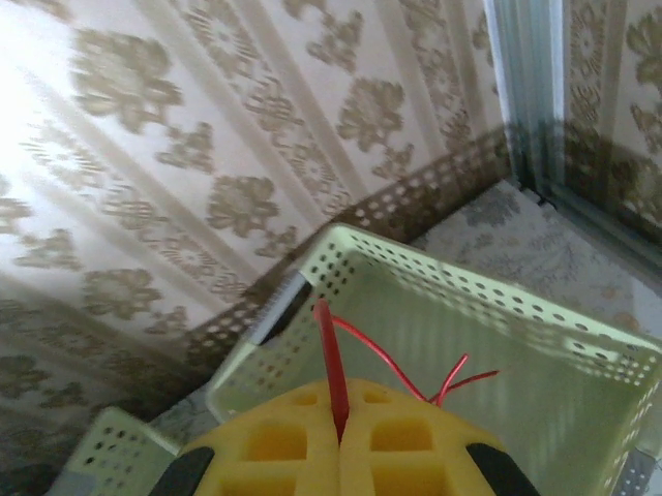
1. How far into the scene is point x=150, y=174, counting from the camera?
31.4 centimeters
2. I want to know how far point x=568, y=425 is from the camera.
30.2 centimeters
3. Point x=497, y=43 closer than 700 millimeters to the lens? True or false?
true
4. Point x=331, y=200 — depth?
40.1 centimeters
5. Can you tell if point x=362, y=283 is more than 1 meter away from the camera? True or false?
false
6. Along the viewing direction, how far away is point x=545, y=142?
41.8 centimeters
